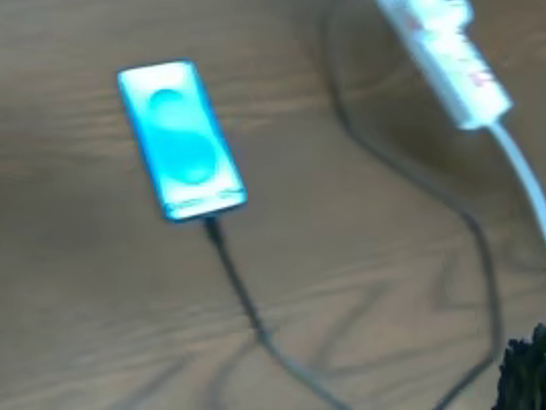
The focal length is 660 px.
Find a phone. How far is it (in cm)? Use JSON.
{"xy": [167, 102], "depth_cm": 61.1}
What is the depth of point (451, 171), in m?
0.67
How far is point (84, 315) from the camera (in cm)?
50.7
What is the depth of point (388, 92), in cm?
69.9
